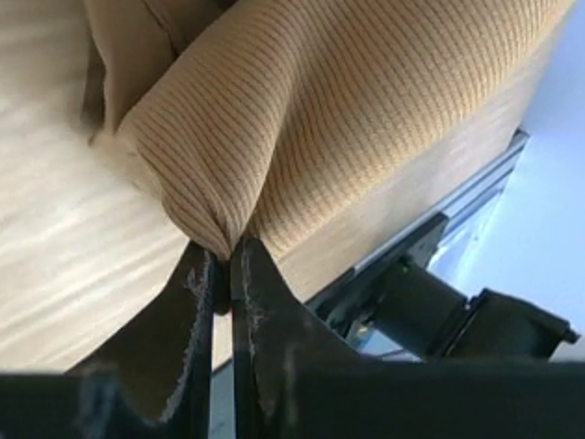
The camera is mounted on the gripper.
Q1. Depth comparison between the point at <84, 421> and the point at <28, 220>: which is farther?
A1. the point at <28, 220>

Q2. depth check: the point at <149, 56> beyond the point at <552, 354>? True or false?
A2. false

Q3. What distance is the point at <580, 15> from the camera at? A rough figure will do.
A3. 0.73 m

